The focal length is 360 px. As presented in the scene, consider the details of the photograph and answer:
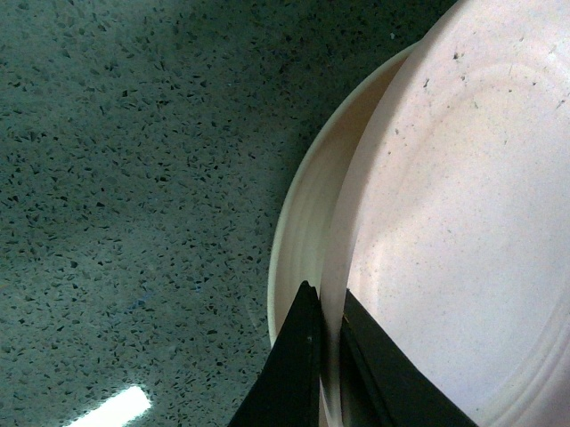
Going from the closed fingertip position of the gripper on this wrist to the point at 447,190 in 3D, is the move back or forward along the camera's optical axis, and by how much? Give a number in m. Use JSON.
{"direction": "forward", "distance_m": 0.021}

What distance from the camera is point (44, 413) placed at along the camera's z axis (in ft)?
0.474

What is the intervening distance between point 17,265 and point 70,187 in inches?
1.41

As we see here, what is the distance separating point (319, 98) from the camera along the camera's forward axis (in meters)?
0.157

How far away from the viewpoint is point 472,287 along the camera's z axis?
0.445 ft

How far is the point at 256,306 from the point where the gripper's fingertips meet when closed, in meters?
0.071

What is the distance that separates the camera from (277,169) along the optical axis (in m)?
0.157

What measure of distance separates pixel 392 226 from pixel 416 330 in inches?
1.66

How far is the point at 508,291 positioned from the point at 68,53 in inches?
7.63

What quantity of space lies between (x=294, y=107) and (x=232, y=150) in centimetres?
3.3

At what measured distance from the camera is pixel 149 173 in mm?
142

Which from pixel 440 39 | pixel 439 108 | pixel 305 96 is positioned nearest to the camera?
pixel 440 39

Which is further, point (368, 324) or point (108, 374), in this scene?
point (108, 374)

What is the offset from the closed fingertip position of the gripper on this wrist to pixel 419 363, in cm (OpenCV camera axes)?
(4.2, 3.3, 3.0)

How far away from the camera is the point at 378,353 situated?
72mm

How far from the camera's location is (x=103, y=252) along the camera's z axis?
0.142m

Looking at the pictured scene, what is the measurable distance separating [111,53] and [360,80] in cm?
10.4

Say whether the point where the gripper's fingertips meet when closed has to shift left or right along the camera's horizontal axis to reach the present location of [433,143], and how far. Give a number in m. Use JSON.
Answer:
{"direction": "right", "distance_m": 0.040}

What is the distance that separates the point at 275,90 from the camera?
15.2cm

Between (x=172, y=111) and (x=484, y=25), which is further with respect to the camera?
(x=172, y=111)

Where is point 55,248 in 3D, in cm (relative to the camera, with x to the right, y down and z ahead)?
(-8.9, 1.2, 13.7)

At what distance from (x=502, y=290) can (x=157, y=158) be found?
0.150 metres

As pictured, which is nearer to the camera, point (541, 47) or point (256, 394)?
point (256, 394)

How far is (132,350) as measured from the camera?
0.151 m

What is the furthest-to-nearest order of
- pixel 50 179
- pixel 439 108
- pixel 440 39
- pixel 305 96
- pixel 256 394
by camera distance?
pixel 305 96, pixel 50 179, pixel 439 108, pixel 440 39, pixel 256 394

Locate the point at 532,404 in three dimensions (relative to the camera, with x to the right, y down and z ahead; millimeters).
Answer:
(121, 91, 172)

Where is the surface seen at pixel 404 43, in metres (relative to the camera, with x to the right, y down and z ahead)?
(0.056, -0.083, 0.166)
